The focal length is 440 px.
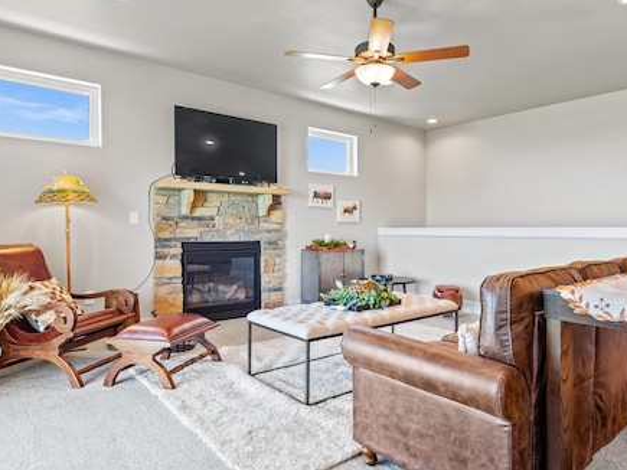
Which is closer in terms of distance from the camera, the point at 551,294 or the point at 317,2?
the point at 551,294

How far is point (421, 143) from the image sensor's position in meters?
7.08

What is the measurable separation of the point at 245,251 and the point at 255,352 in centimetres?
178

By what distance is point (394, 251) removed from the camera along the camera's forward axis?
642 cm

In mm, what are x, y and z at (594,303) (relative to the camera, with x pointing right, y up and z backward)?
(855, -208, -1263)

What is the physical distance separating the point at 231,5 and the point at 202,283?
2.83 meters

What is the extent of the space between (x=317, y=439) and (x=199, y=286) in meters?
3.09

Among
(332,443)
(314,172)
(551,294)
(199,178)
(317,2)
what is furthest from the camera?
(314,172)

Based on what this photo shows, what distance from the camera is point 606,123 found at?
5.12 metres

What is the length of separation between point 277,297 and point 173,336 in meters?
2.54

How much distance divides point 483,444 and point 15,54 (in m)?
4.56

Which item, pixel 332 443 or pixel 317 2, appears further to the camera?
pixel 317 2

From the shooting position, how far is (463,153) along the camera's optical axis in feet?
21.7

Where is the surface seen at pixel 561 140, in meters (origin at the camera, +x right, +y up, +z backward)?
(3.24, 1.23, -5.51)

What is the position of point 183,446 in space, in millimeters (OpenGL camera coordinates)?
(-627, -1031, -2140)

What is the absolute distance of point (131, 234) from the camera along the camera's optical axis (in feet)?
14.7

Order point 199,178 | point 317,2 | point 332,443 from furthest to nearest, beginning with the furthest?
point 199,178, point 317,2, point 332,443

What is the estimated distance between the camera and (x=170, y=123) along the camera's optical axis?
4.73 meters

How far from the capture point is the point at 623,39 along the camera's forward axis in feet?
12.0

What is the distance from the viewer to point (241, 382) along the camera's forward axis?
9.68 feet

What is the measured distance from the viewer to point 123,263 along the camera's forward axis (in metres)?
4.42

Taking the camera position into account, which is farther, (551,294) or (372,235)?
(372,235)

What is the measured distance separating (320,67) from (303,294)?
8.96ft
